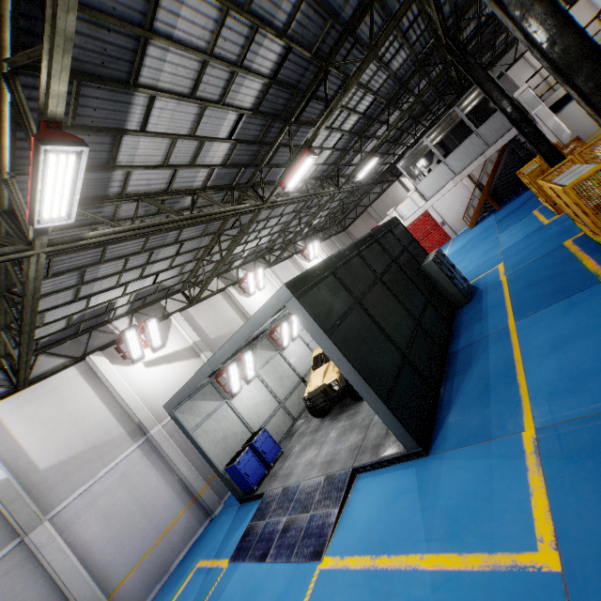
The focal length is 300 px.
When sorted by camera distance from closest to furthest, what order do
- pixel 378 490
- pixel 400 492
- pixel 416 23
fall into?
pixel 400 492, pixel 378 490, pixel 416 23

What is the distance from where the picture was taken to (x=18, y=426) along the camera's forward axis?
982 centimetres

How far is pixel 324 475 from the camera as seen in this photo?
7.89 meters

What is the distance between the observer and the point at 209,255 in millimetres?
15281

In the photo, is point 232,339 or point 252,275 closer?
point 232,339

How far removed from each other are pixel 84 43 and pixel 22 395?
36.3 ft

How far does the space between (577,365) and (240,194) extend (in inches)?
450

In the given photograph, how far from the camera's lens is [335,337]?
6410mm

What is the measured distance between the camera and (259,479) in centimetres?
1048

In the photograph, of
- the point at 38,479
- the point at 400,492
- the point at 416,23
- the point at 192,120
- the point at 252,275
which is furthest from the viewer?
the point at 252,275

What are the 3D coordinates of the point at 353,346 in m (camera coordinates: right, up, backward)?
(1.17, -1.01, -6.64)

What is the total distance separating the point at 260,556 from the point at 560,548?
6.42 meters

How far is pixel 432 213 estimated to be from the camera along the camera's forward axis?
29438 mm

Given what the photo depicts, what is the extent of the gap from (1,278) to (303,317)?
7203mm

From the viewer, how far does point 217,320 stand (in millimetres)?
16875

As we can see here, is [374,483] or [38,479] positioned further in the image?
[38,479]

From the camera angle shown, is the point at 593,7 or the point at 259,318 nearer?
the point at 259,318

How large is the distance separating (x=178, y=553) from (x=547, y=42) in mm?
16042

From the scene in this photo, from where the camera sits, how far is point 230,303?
714 inches

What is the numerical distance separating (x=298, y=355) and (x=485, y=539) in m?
12.6

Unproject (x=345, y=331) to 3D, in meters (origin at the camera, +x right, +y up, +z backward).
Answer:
(1.00, -0.70, -6.73)

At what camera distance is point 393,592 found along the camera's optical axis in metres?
4.22

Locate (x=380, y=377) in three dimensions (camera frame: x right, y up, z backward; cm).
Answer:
(177, -169, -662)
